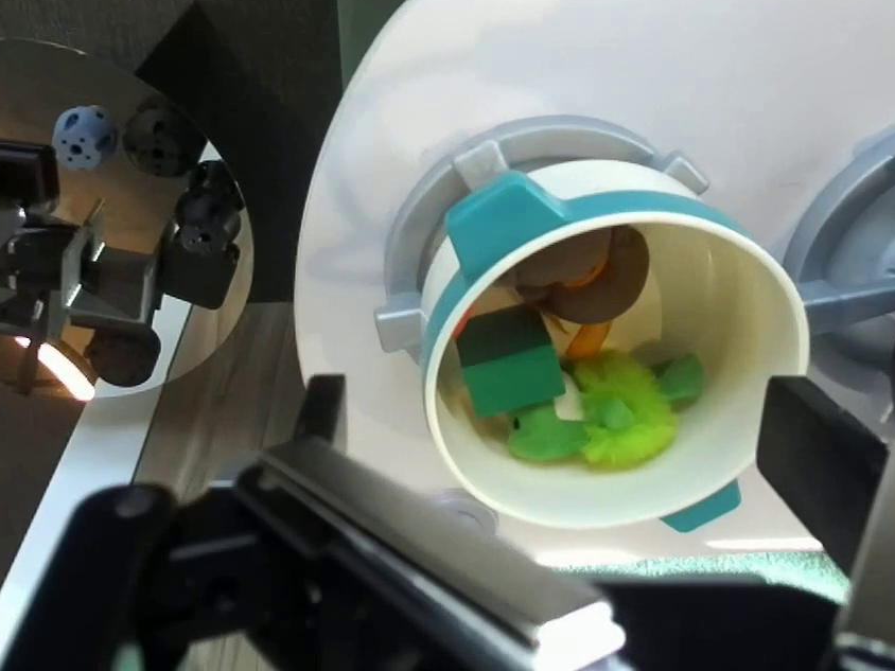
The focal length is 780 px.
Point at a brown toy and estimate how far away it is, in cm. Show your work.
Location: (579, 280)
Opposite edges: (530, 302), (649, 256)
Apparent size = √((649 − 530)² + (302 − 256)²) = 128 px
Physical size ≈ 4.5 cm
Depth = focal length × physical size ÷ apparent size = 780 × 4.5 ÷ 128 = 27.4 cm
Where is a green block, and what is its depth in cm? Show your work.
Location: (508, 356)
Opposite edges: (495, 312), (522, 407)
Apparent size = √((522 − 495)² + (407 − 312)²) = 99 px
Physical size ≈ 3.7 cm
Depth = focal length × physical size ÷ apparent size = 780 × 3.7 ÷ 99 = 29.2 cm
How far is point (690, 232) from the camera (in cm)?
28.1
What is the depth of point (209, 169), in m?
0.818
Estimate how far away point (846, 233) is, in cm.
31.8
